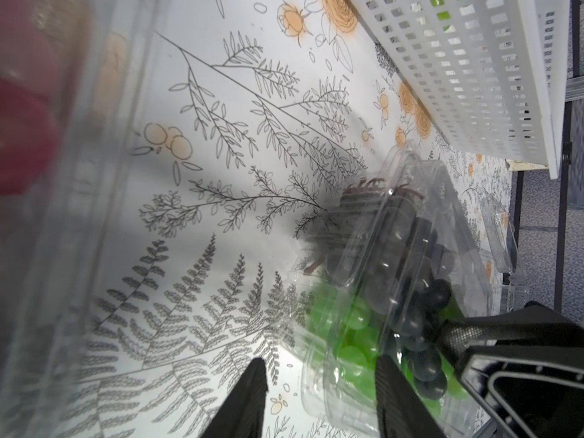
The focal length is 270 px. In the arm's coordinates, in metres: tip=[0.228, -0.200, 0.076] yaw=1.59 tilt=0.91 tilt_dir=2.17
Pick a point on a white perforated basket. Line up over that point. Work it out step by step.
White perforated basket: pixel (474, 35)
Where the gripper would land: (229, 320)
Gap right in the picture ≈ 0.117 m
Gap up in the picture ≈ 0.151 m
Picture right, in the arm's axes = (cos(yaw), sin(yaw)) = (cos(1.59), sin(1.59)) = (-0.019, 1.000)
Picture up, in the arm's axes = (-sin(yaw), cos(yaw)) = (-1.000, -0.019)
Move = gap right × picture right + gap up × picture up = 0.117 × (-0.019, 1.000) + 0.151 × (-1.000, -0.019) = (-0.153, 0.114) m
Goal = tip + move = (0.228, -0.200) + (-0.153, 0.114) = (0.075, -0.086) m
Length of the move = √((-0.153)² + 0.114²) = 0.191 m
Already lined up (within 0.02 m)? 0.191 ≥ 0.02, so no
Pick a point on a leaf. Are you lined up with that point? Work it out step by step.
Leaf: pixel (141, 150)
Where the gripper would land: (229, 320)
Gap right in the picture ≈ -0.038 m
Gap up in the picture ≈ 0.075 m
Picture right, in the arm's axes = (cos(yaw), sin(yaw)) = (cos(1.59), sin(1.59)) = (-0.019, 1.000)
Picture up, in the arm's axes = (-sin(yaw), cos(yaw)) = (-1.000, -0.019)
Move = gap right × picture right + gap up × picture up = -0.038 × (-0.019, 1.000) + 0.075 × (-1.000, -0.019) = (-0.074, -0.039) m
Goal = tip + move = (0.228, -0.200) + (-0.074, -0.039) = (0.154, -0.239) m
Length of the move = √((-0.074)² + (-0.039)²) = 0.084 m
Lined up (within 0.02 m)? 0.084 ≥ 0.02, so no
